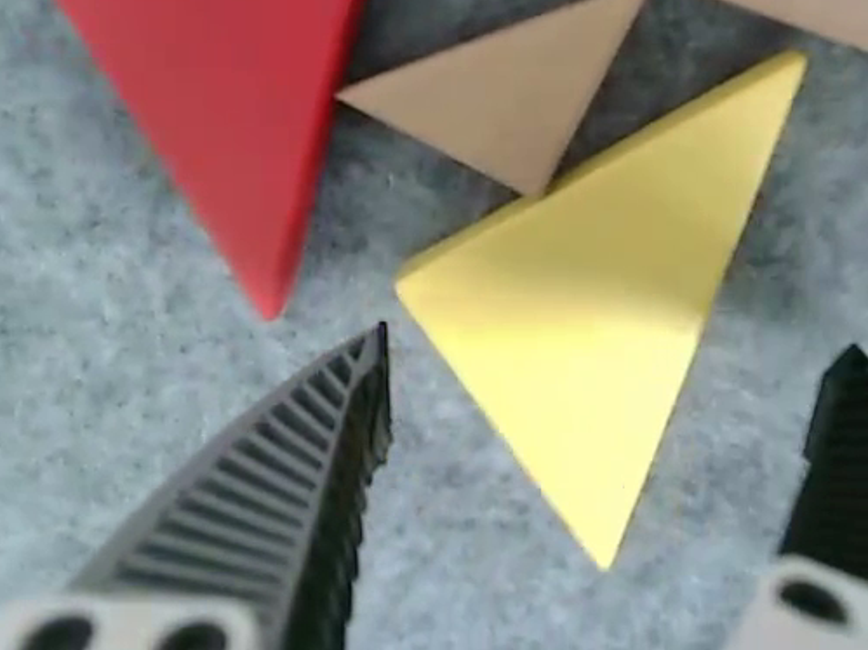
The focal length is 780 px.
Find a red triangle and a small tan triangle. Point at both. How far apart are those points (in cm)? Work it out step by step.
Red triangle: at (190, 13), depth ≈ 12.0 cm
Small tan triangle: at (503, 99), depth ≈ 12.1 cm
Difference in the image plane ≈ 4.9 cm
Depth difference = 12.1 − 12.0 = 0.1 cm
Distance = √(difference in the image plane² + depth difference²) = √(4.9² + 0.1²) = 4.9 cm
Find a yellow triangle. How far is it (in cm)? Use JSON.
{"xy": [599, 282], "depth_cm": 13.0}
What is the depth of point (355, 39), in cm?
12.7
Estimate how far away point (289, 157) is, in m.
0.126
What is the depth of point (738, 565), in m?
0.159
